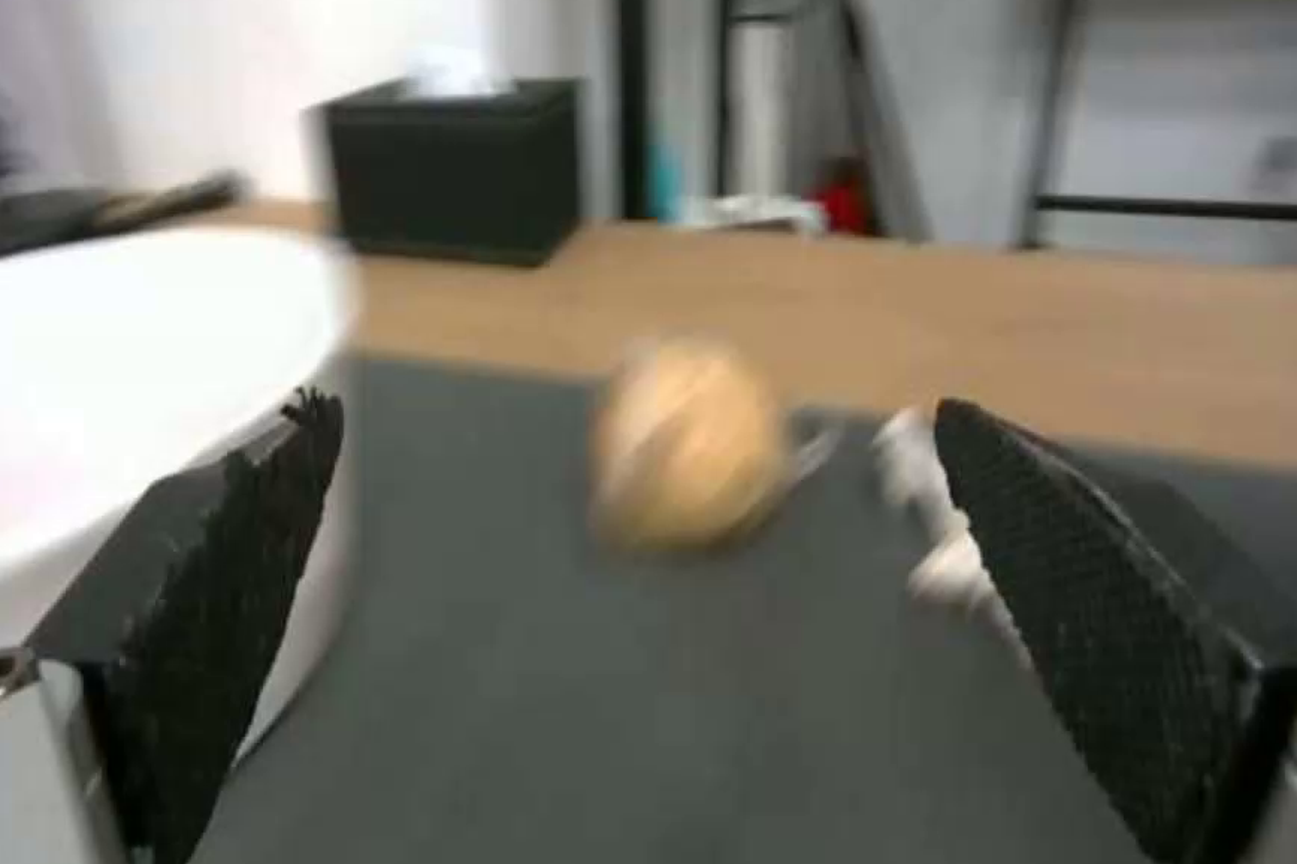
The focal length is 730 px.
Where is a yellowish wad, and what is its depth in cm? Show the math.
Location: (688, 444)
Endpoints: (592, 443), (792, 443)
Apparent span = 792 − 592 = 200 px
Real span ≈ 8.5 cm
Depth = focal length × real span ÷ apparent span = 730 × 8.5 ÷ 200 = 31.0 cm
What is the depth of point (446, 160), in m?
0.583
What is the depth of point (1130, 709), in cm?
8.5
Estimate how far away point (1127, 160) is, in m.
2.394
